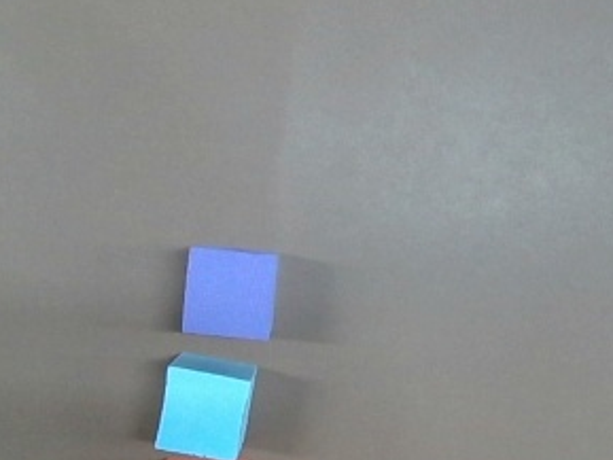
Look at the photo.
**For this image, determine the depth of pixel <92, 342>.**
About 0.635 m

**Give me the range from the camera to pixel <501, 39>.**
About 0.620 m

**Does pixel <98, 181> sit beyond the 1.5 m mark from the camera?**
No

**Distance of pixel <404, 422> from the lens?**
About 0.631 m

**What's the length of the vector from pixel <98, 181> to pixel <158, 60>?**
About 0.101 m

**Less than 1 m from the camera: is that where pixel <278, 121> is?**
Yes

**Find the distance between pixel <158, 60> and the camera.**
About 0.627 m

